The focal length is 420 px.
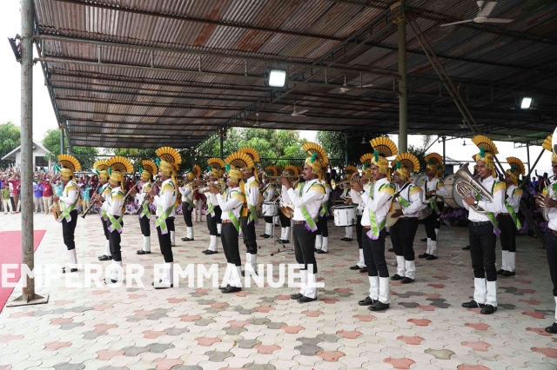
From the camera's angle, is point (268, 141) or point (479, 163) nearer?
point (479, 163)

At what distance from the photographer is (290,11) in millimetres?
7762

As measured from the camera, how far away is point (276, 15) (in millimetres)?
7887

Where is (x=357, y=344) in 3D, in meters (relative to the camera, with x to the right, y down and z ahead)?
(0.76, 1.54, 4.07)

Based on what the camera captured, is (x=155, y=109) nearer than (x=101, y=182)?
No

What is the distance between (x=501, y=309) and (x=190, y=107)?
11.9m

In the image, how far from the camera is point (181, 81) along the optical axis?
11.8m

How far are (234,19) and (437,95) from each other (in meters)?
6.81

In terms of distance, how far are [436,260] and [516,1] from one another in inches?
202

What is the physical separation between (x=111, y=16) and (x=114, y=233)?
13.0 feet

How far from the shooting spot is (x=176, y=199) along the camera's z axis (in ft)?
21.7

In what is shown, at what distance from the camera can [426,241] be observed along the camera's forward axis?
10.4 metres

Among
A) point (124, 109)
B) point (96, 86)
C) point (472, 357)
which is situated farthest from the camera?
point (124, 109)

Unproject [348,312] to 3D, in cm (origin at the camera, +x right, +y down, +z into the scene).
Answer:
(83, 152, 503)

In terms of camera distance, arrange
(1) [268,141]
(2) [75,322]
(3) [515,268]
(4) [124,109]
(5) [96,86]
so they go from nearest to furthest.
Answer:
(2) [75,322] → (3) [515,268] → (5) [96,86] → (4) [124,109] → (1) [268,141]

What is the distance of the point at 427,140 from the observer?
27375 mm

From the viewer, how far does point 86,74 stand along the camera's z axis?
10.7m

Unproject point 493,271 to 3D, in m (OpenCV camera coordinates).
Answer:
(2.52, 1.02, 4.96)

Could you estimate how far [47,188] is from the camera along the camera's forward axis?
1712 centimetres

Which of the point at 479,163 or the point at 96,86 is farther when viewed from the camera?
the point at 96,86

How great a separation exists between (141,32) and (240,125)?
9283mm

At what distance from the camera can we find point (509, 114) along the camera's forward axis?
59.6 feet

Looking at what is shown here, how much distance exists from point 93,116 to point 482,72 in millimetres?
13206
